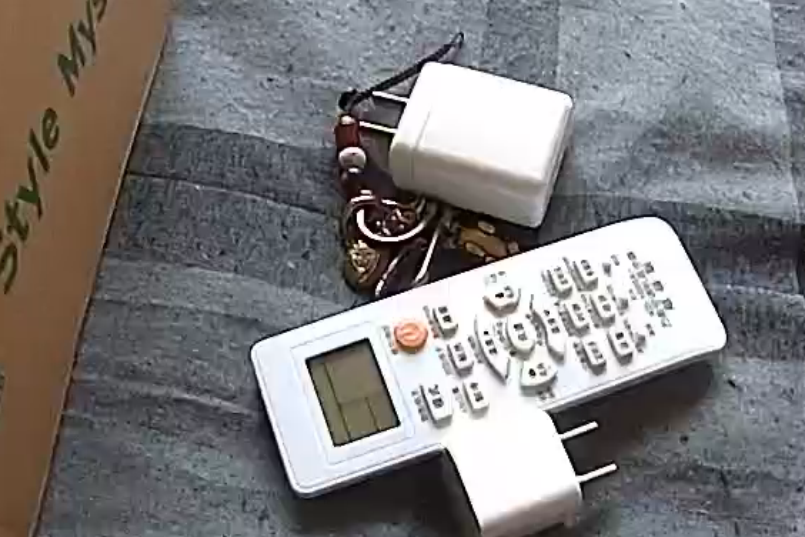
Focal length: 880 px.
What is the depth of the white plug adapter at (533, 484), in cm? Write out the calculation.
Real size ~ 3.3 cm
Endpoints: (507, 411), (549, 527)
Size in pixels = sqrt((549 - 507)**2 + (527 - 411)**2) = 123 px
Distance from the camera = focal length * real size / size in pixels = 880 * 3.3 / 123 = 23.6 cm
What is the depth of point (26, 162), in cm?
20.6
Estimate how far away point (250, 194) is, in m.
0.279
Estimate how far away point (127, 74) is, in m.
0.270
